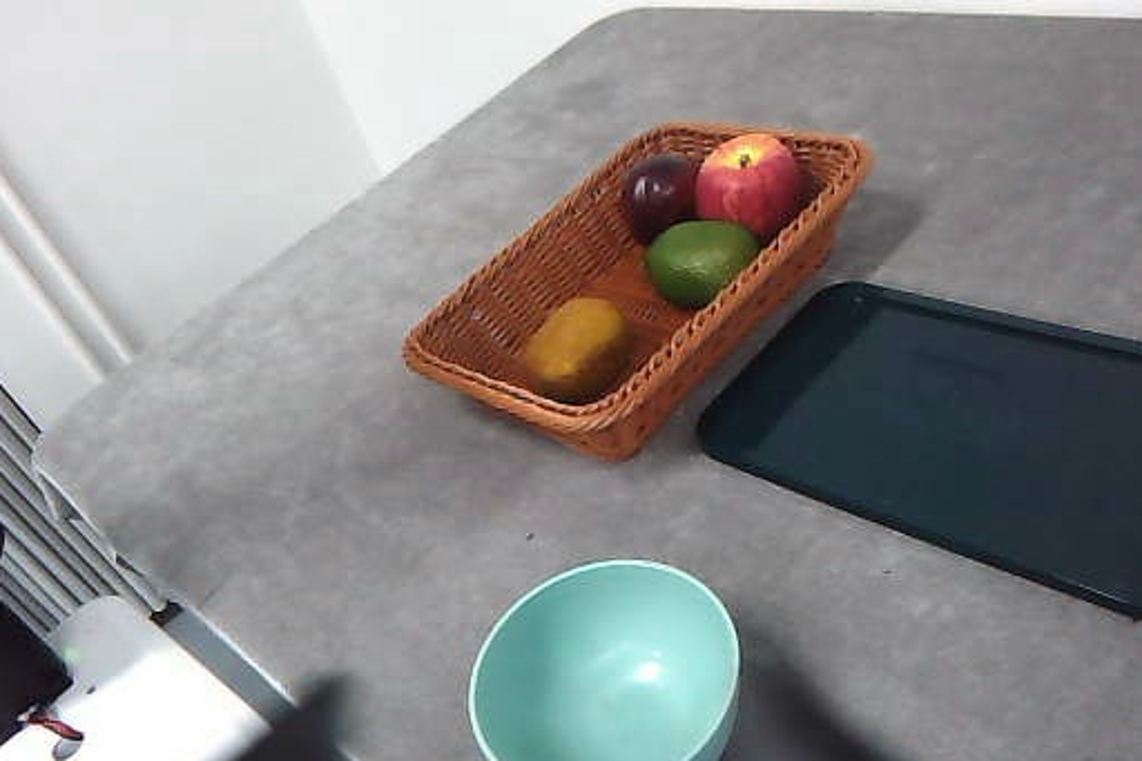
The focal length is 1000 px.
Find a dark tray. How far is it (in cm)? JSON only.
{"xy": [1065, 456], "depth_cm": 49.5}
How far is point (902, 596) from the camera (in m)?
0.472
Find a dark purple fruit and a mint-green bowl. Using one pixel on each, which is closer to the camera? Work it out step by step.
Dark purple fruit: at (656, 193), depth ≈ 68.0 cm
Mint-green bowl: at (603, 690), depth ≈ 47.3 cm
Depths: 47.3 < 68.0
Answer: mint-green bowl
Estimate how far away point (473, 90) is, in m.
1.394
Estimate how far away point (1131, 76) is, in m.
0.710
